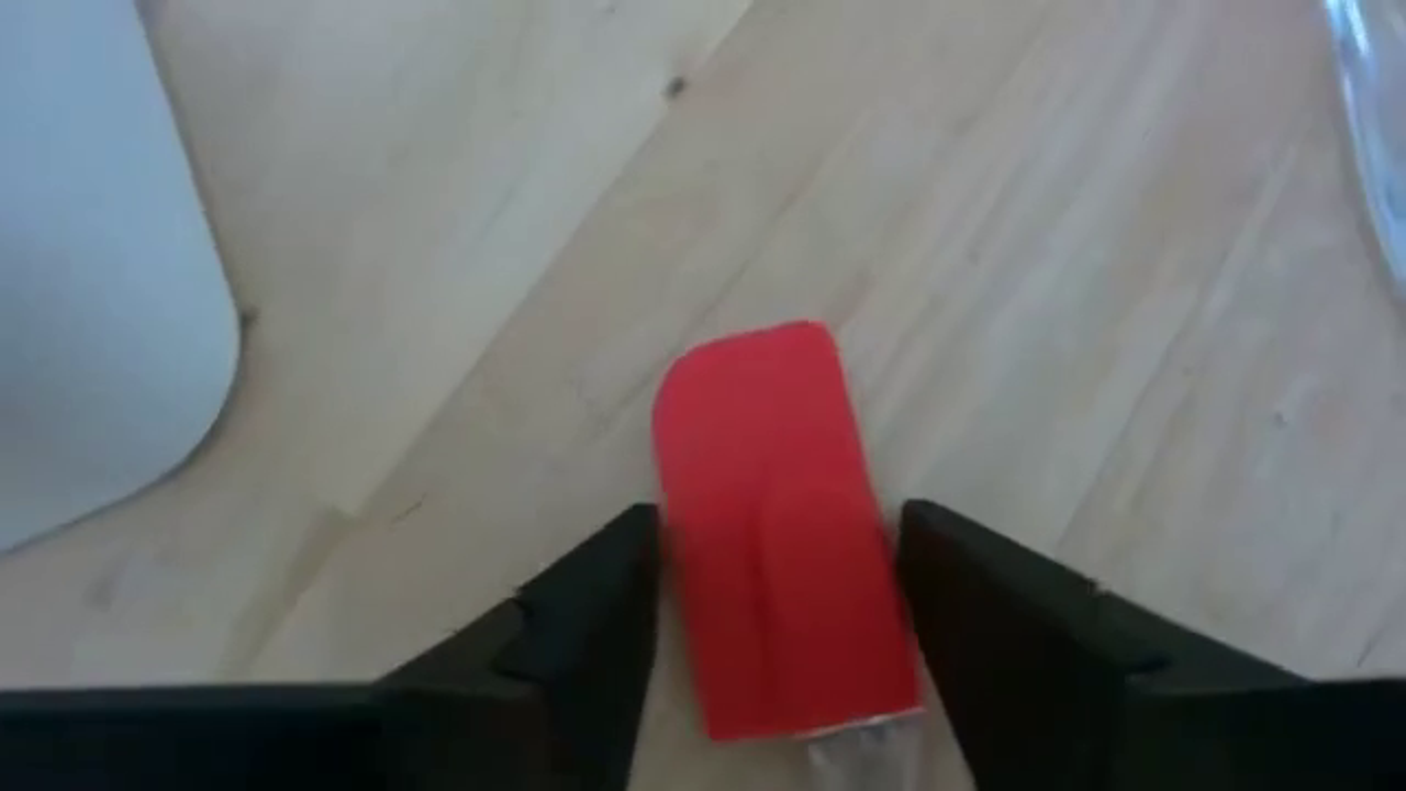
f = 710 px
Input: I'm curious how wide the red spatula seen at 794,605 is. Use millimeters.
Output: Close to 28 mm.
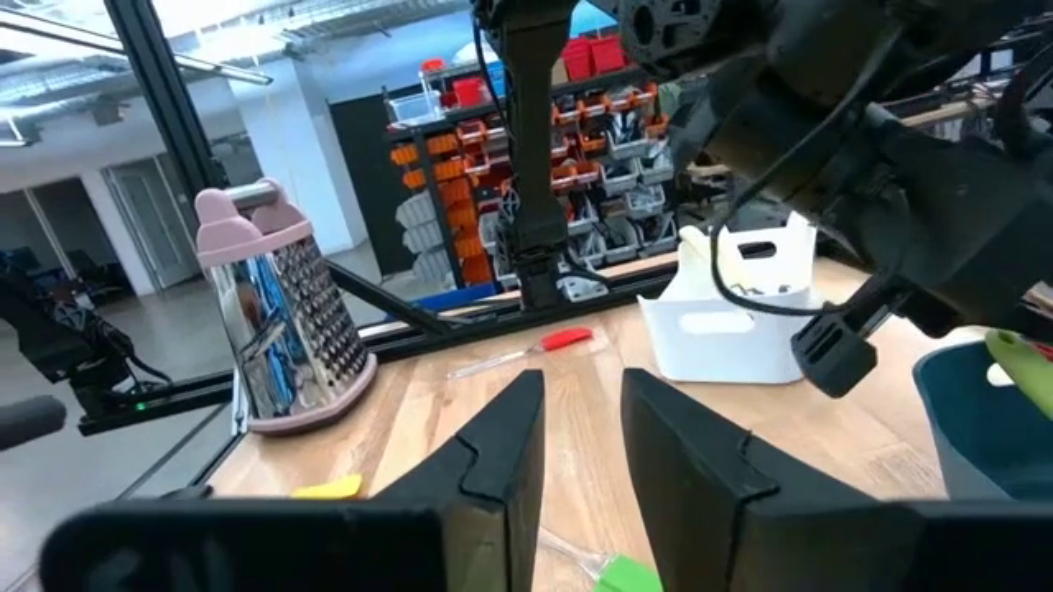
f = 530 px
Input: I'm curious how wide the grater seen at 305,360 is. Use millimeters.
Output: Close to 118 mm.
